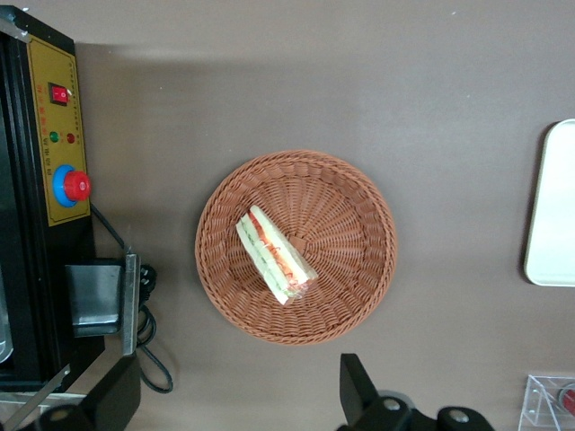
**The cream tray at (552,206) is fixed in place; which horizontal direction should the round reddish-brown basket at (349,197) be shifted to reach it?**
right

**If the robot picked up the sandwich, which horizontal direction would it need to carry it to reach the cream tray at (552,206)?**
right

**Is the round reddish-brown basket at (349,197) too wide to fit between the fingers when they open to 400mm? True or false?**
false

